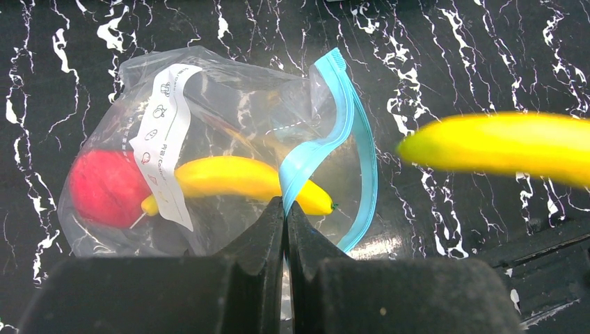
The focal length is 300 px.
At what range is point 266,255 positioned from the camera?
80 mm

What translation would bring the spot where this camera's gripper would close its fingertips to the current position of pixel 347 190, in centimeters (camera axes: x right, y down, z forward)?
(7.1, 0.6, 20.5)

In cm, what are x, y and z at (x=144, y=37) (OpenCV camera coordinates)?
(-16.7, -15.3, 34.2)

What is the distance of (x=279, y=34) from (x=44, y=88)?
0.267m

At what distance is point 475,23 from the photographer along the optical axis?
1.399 feet

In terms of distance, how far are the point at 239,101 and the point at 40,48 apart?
0.721 ft

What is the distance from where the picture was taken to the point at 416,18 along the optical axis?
41.1 centimetres

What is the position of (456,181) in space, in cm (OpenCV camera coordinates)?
(21.1, 1.5, 37.9)

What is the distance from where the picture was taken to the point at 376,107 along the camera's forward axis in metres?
0.378

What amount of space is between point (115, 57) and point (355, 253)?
0.349m

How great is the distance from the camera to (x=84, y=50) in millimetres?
329

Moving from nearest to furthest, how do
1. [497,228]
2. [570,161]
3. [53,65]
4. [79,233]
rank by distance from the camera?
[570,161] → [79,233] → [53,65] → [497,228]

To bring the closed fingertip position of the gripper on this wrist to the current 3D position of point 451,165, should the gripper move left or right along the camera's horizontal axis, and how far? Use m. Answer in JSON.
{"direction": "right", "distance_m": 0.087}

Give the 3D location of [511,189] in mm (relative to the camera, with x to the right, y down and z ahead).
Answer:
(293, 26, 391)

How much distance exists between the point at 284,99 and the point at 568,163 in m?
0.270

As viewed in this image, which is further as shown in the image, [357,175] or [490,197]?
[490,197]

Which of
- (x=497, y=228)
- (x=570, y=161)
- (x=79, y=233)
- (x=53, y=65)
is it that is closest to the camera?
(x=570, y=161)

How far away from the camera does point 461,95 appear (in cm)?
40.2

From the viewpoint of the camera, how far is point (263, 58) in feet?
1.191

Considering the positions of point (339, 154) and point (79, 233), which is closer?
point (79, 233)

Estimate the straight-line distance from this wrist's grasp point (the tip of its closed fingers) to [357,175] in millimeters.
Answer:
226

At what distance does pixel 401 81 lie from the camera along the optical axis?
390mm

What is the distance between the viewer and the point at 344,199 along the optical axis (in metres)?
0.351

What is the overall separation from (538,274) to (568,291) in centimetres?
4.7

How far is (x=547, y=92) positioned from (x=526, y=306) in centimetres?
29.8

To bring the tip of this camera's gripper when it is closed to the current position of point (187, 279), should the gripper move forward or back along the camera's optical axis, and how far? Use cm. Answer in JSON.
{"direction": "back", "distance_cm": 11.8}
